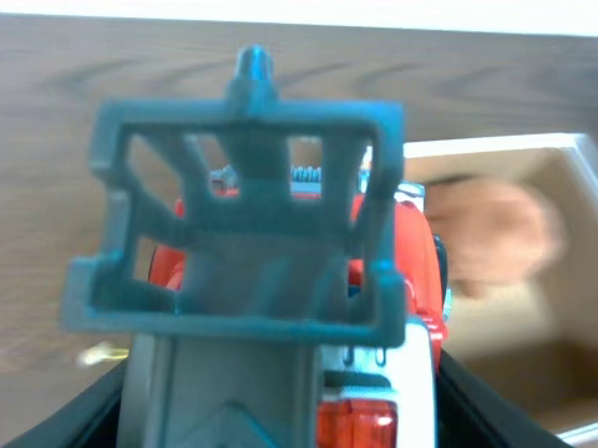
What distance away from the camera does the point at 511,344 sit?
331 mm

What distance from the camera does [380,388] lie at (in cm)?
7.1

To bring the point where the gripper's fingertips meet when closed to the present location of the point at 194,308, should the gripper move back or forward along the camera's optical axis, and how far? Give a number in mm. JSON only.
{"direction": "back", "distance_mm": 23}

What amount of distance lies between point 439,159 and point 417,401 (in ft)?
0.786

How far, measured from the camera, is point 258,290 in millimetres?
72

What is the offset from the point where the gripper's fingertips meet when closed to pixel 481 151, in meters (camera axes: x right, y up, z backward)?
(0.134, 0.086, -0.196)

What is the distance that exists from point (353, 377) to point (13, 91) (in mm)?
416

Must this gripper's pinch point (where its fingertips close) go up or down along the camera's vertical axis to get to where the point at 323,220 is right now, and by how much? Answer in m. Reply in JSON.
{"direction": "up", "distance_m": 0.035}

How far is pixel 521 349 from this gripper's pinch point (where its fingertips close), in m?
0.306

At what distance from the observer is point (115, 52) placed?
397 millimetres

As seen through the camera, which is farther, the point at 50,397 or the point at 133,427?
the point at 50,397

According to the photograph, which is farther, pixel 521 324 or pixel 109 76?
pixel 109 76

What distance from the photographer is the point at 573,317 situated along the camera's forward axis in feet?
1.056

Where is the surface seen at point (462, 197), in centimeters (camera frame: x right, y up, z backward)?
(11.8, 1.9, -29.6)

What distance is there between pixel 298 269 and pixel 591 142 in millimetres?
534

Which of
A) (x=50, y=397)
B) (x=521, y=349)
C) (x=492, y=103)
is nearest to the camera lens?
(x=50, y=397)

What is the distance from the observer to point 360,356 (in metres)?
0.072

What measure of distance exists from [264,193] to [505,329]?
328mm

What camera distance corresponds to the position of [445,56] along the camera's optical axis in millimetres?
496

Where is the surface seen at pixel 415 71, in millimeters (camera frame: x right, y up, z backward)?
(134, 177, -472)

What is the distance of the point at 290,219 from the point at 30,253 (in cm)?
29.6

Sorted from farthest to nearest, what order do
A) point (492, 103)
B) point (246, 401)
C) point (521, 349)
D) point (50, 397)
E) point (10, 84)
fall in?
point (492, 103)
point (10, 84)
point (521, 349)
point (50, 397)
point (246, 401)

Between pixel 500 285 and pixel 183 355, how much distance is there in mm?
300

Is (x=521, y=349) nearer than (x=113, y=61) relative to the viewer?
Yes

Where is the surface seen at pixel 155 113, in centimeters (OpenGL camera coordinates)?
(-2.1, 1.6, -5.9)

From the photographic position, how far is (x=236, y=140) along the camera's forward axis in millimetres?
62

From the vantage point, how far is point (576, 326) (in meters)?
0.320
